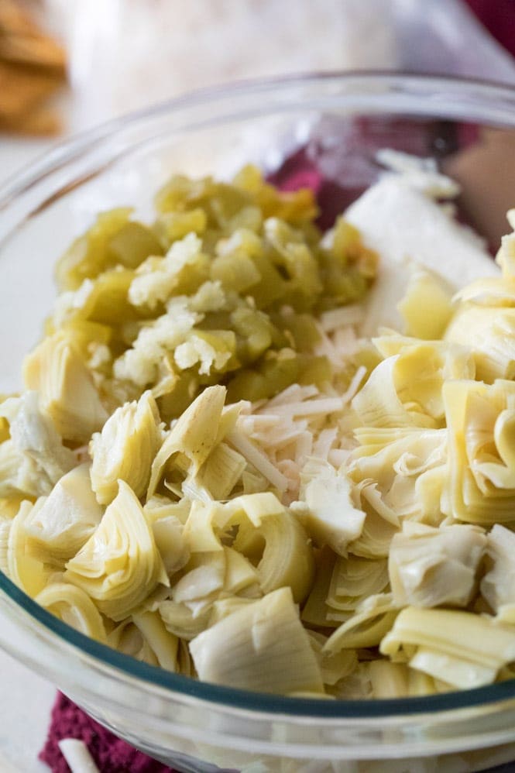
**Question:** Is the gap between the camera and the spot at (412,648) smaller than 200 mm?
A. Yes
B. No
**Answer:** B

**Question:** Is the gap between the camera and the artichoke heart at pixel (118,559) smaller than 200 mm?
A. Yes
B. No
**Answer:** B

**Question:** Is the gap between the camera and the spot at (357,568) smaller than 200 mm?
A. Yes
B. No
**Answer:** B

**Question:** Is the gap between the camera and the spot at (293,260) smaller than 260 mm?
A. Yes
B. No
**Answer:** B

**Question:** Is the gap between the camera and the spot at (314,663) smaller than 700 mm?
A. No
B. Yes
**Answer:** B

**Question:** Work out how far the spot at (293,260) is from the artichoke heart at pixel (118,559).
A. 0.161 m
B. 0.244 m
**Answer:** A

